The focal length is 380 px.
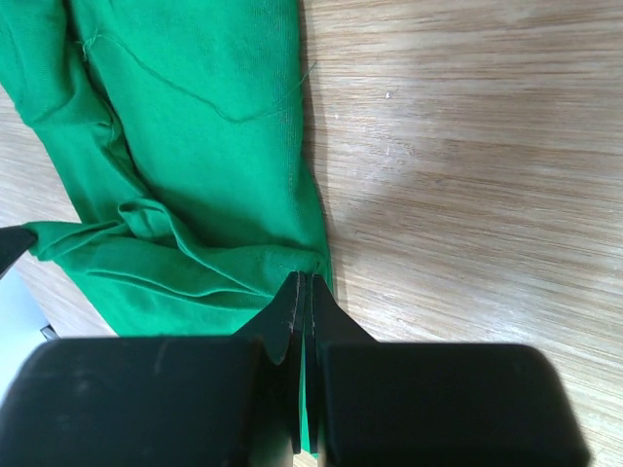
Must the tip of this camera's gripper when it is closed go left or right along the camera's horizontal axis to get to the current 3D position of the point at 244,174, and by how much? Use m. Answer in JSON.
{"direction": "left", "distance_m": 0.025}

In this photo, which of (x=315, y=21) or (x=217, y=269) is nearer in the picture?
(x=315, y=21)

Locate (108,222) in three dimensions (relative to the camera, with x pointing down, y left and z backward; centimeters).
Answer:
(-0.7, 12.4, -23.0)

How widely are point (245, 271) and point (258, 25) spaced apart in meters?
0.096

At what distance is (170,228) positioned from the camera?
19.8 cm

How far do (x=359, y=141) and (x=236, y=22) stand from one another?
5.6 centimetres

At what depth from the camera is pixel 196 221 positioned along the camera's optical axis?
19.1 centimetres

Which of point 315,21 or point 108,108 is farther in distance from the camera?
point 108,108

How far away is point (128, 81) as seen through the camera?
0.552 feet

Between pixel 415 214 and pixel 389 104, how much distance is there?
38 millimetres

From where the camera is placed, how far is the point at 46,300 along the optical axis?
54.8 cm

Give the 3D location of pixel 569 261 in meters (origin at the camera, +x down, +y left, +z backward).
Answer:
(0.008, -0.075, -0.110)

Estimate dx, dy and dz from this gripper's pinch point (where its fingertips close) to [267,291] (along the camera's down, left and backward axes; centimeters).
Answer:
(0.7, 1.7, -1.3)

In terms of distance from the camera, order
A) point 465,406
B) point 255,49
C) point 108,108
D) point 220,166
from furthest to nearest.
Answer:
point 108,108
point 220,166
point 255,49
point 465,406

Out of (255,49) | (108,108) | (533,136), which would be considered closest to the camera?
(533,136)

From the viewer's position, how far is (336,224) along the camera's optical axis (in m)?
0.154

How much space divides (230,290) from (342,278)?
0.167 feet

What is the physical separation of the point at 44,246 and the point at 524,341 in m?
0.275

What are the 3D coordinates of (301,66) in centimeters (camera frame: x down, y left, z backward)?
(-5.6, 0.4, -12.7)

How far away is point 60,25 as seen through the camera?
0.534ft

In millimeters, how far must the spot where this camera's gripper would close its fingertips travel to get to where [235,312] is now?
57

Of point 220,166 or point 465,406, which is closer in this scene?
point 465,406

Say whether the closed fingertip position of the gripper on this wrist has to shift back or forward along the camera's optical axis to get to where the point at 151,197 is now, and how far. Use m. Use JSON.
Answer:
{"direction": "forward", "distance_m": 0.054}

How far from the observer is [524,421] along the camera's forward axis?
0.030m

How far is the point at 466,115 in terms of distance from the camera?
106 millimetres

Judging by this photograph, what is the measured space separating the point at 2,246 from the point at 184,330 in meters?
0.129

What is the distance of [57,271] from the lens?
431 mm
